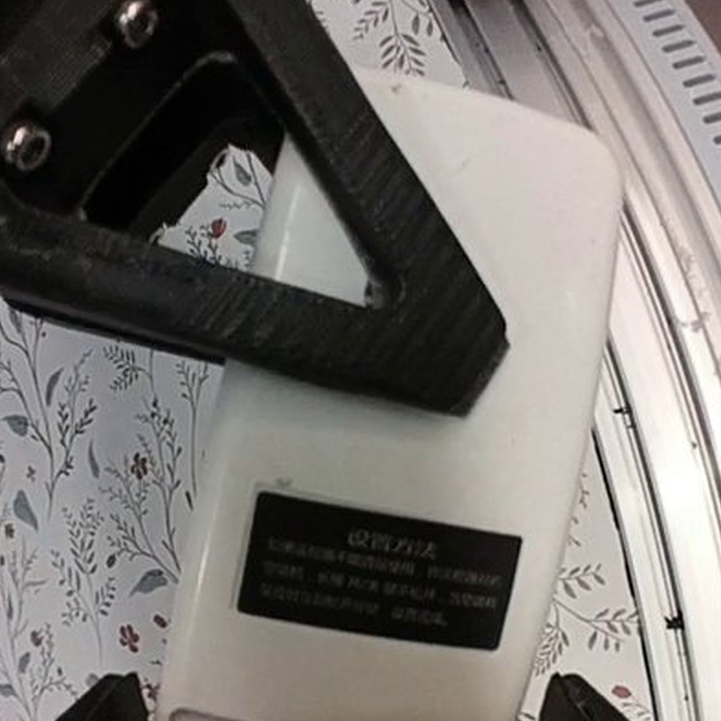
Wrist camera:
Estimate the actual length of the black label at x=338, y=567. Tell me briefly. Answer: The real-world length of the black label at x=338, y=567 comes to approximately 1.4 inches.
